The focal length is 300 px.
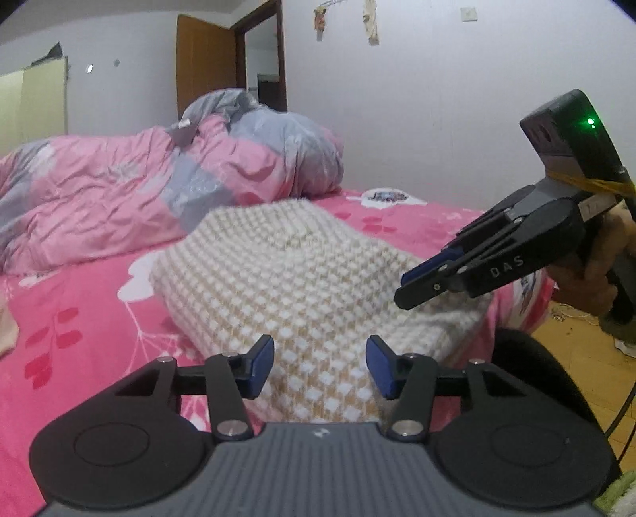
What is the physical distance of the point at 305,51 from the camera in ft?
5.670

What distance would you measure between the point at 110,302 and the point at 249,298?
313mm

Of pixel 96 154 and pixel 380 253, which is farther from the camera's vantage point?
pixel 96 154

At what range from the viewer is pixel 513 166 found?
113.3 centimetres

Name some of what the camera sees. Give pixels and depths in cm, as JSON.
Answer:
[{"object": "checked knit garment", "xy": [302, 278], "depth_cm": 24.0}, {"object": "pink bed", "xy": [80, 318], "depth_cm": 32.8}]

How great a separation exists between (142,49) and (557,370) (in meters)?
3.157

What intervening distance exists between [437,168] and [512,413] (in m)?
1.608

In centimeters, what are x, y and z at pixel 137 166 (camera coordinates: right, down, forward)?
(-58.0, -33.4, 76.2)

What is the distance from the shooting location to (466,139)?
1.261m

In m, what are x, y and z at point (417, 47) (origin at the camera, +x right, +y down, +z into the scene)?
(0.524, -1.221, 1.200)

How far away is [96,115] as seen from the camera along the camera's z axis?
1.692 metres

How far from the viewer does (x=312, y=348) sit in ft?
0.603

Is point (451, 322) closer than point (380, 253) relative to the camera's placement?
Yes

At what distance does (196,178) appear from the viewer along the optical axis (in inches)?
26.03

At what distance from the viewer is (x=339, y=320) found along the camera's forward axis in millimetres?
206

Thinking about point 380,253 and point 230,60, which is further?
point 230,60

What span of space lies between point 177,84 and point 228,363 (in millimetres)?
2655

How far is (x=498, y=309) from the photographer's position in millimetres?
310
